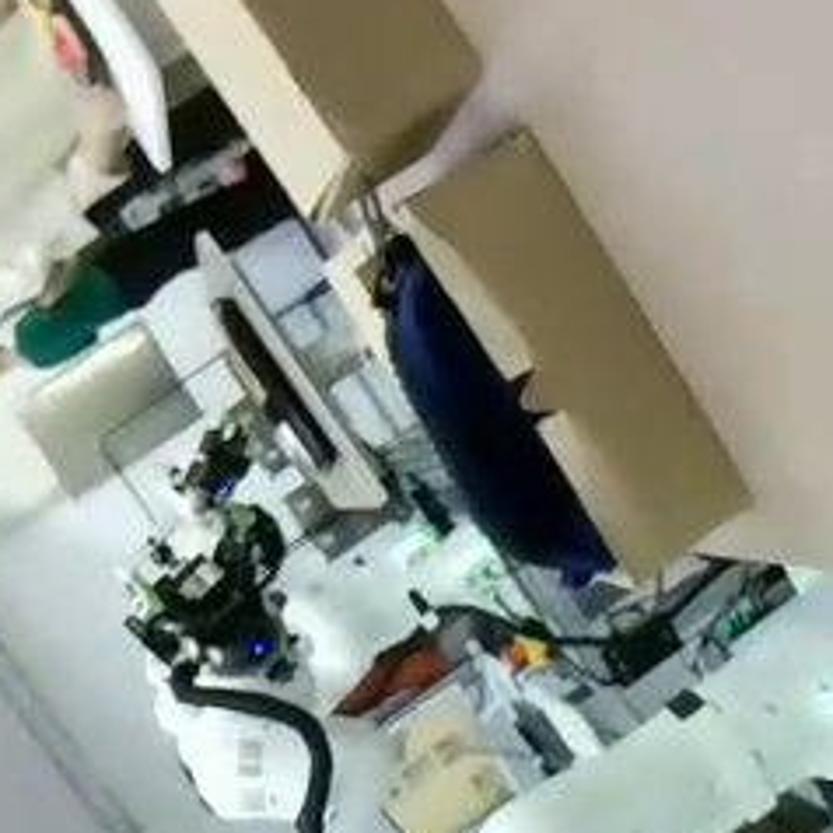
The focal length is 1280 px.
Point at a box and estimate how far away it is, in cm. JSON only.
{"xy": [607, 351], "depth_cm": 66.0}
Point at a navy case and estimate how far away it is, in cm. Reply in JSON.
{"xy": [463, 425], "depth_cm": 68.6}
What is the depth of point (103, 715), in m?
5.806
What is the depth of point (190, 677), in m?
1.052
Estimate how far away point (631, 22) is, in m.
0.470
